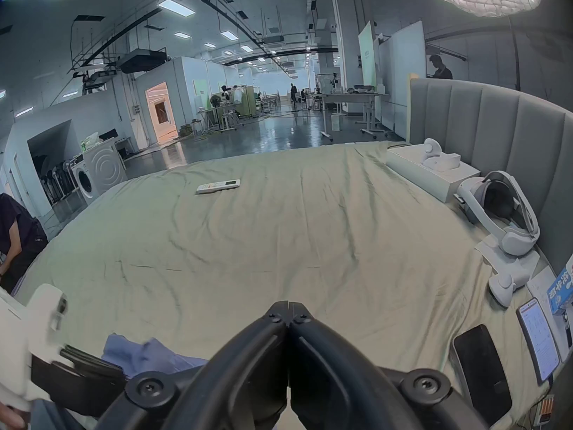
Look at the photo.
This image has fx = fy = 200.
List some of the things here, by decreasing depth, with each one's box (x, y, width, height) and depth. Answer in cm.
1. white remote control: [196, 179, 44, 15], 66.3 cm
2. white box: [386, 144, 94, 59], 55.2 cm
3. white VR controller: [421, 138, 40, 34], 47.5 cm

